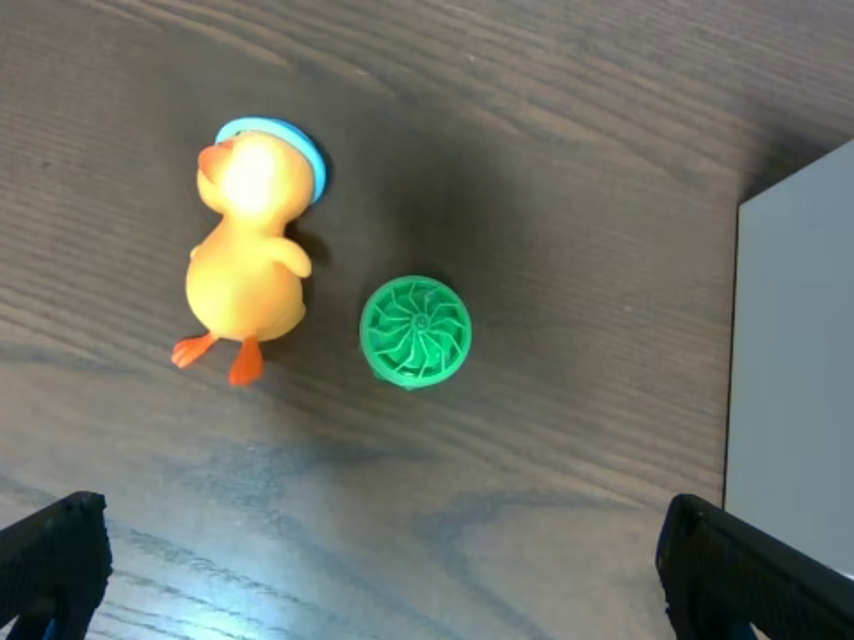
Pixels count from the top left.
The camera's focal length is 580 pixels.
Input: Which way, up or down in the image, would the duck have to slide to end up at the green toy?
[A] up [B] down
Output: [B]
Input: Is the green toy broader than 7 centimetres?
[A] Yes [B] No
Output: [B]
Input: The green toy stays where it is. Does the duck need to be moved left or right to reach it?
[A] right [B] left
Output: [A]
